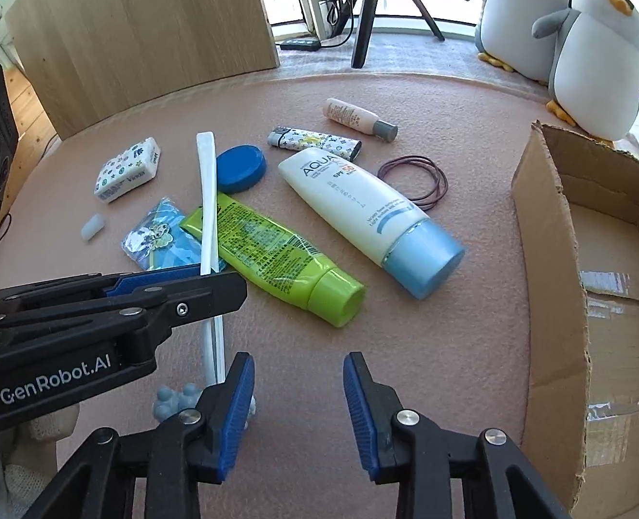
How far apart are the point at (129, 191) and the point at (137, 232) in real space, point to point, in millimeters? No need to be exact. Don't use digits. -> eighty-four millimetres
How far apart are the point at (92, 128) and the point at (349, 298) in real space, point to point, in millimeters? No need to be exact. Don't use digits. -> six hundred twenty-three millimetres
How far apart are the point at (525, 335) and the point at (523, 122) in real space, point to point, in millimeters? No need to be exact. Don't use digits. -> two hundred twenty-nine millimetres
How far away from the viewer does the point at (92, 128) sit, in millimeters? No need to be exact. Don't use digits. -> four hundred thirty-three millimetres
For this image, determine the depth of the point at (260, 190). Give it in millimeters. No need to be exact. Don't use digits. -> two hundred thirty-three millimetres
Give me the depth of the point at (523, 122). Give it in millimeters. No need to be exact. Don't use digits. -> two hundred thirty-six millimetres
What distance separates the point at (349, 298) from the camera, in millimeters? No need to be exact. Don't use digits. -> one hundred fifty-one millimetres
